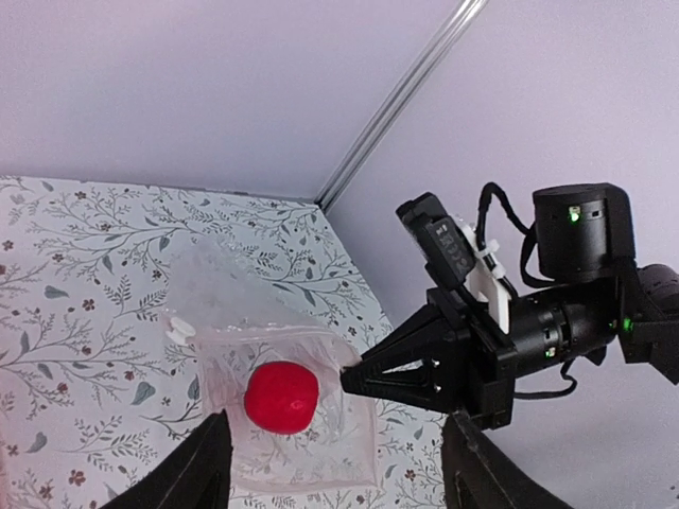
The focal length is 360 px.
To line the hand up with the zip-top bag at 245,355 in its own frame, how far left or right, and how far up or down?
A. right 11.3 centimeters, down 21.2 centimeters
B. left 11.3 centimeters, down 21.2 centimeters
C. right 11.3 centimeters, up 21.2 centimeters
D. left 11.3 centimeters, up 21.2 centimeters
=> B
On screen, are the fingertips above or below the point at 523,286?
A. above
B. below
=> B
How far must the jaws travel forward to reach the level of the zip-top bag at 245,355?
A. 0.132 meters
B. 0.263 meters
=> B
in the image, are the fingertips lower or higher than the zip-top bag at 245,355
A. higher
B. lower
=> B
